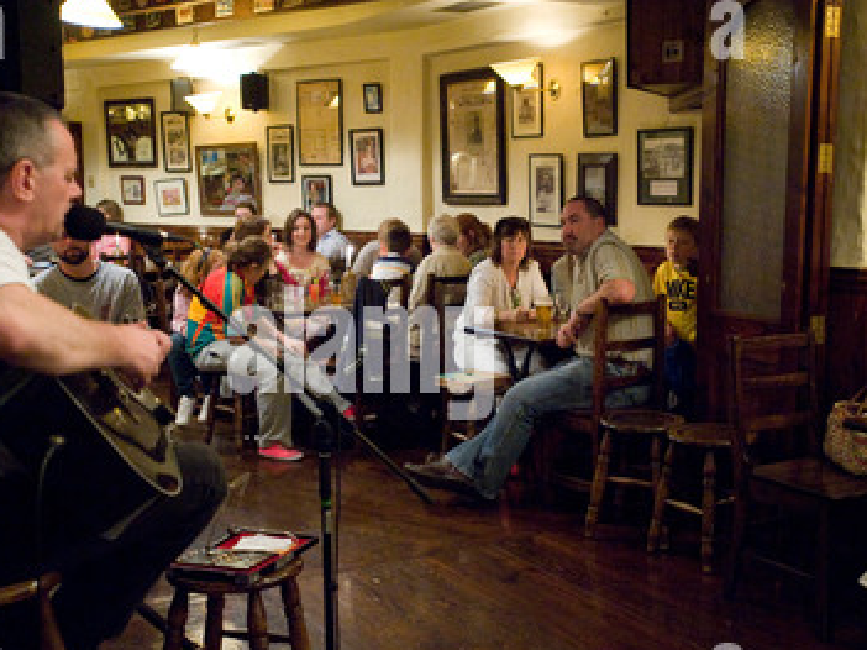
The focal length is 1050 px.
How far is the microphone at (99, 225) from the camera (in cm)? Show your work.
Edges: (72, 203), (184, 242)
True size across the view ≈ 25.9 cm
Size in the image = √((184 − 72)² + (242 − 203)²) = 119 px
Depth = focal length × true size / size in the image = 1050 × 25.9 / 119 = 228.5 cm
